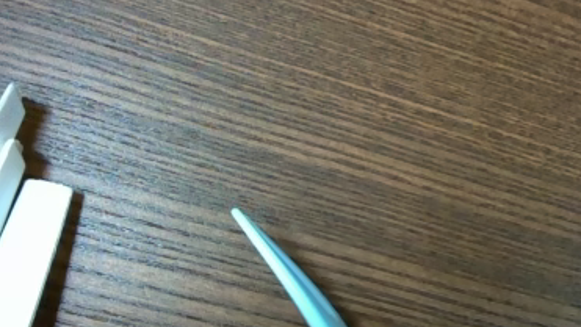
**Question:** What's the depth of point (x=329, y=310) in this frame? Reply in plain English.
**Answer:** About 10.0 cm from the camera.

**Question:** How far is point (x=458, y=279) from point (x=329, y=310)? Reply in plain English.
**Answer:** Straight line: 2.8 cm.

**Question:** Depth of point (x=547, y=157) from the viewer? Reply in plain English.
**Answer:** About 10.8 cm.

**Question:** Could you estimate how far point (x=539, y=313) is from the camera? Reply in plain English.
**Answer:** About 10.0 cm.

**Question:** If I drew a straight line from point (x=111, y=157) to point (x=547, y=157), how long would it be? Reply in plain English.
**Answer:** Close to 9.4 cm.

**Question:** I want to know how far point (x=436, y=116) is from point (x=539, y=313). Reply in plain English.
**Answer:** Looks like 4.9 cm.

